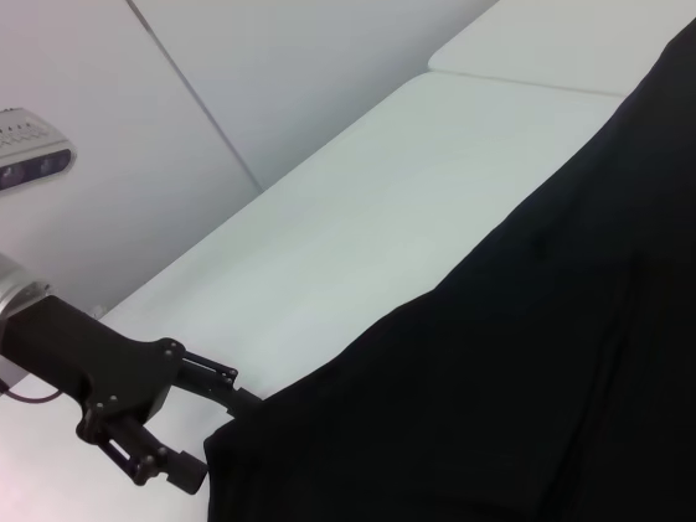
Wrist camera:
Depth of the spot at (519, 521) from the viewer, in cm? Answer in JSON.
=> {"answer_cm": 33.7}
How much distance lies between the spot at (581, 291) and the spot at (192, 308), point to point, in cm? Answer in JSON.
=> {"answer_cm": 35.3}
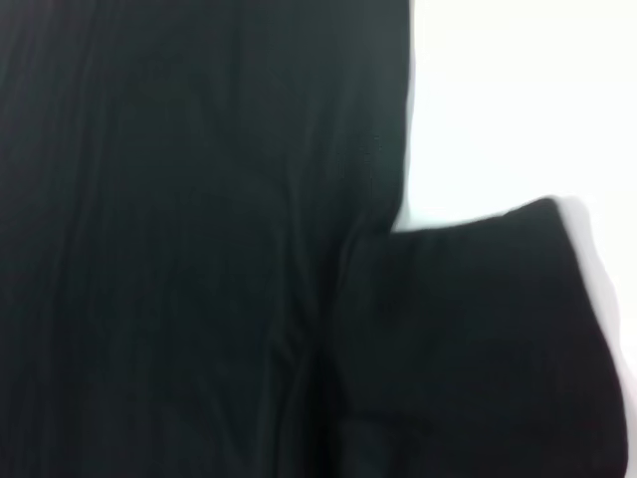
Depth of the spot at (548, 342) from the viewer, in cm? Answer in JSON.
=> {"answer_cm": 22.5}
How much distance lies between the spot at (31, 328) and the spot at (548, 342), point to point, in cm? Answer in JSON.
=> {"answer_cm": 31.3}
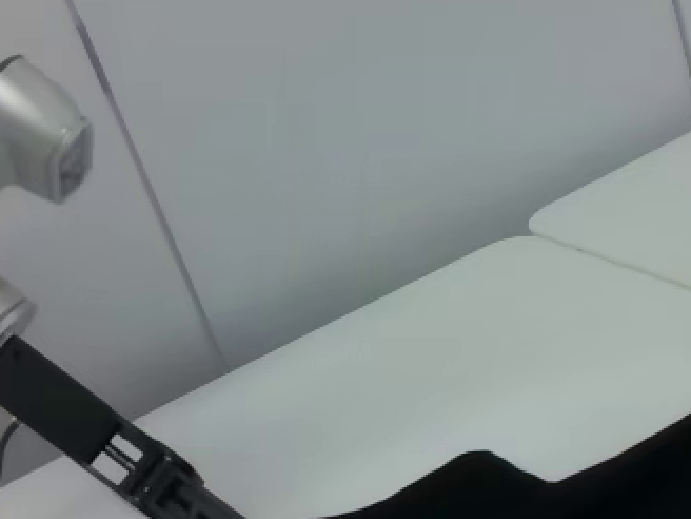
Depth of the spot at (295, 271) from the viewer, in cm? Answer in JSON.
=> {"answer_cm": 84.4}
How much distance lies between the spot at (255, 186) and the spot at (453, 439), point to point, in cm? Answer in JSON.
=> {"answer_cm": 26.6}
